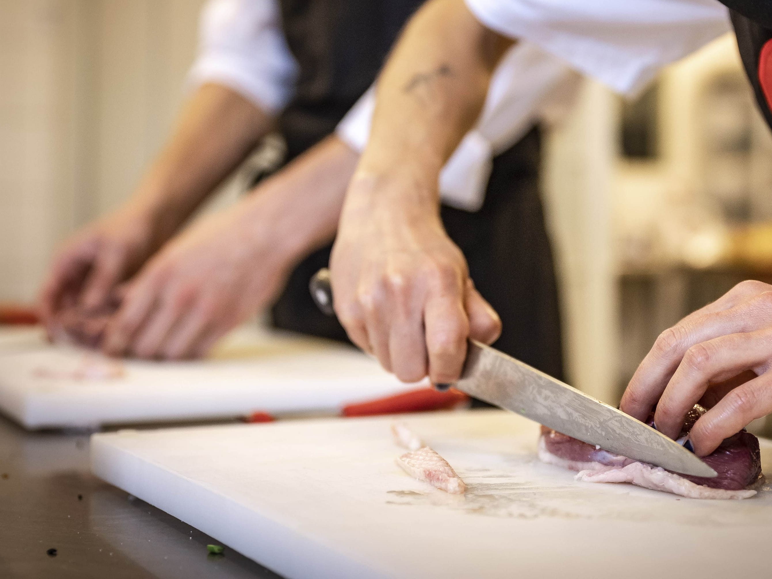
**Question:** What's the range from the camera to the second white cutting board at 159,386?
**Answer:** Maybe 128.6cm.

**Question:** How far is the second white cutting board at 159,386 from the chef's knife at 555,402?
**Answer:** 42.2cm

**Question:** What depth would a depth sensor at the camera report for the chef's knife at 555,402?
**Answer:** 101.6cm or so.

